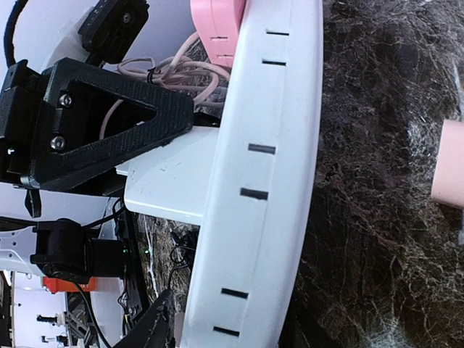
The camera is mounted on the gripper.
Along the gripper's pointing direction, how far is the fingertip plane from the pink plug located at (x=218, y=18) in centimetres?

Roughly 5.0 cm.

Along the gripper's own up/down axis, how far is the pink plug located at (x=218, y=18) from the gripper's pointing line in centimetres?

Shift 10.8 cm up to line up.

